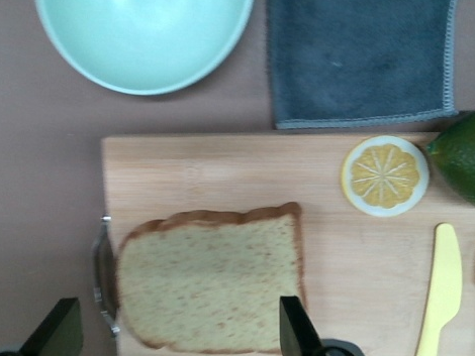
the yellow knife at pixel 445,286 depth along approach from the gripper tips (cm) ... 12
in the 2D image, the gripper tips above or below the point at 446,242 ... below
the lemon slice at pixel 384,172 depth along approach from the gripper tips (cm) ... 11
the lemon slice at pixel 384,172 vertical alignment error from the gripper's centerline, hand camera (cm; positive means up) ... +4
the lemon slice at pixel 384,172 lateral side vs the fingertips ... right
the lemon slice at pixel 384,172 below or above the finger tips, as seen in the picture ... above
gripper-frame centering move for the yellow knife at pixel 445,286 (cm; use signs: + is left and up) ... [-19, -4]
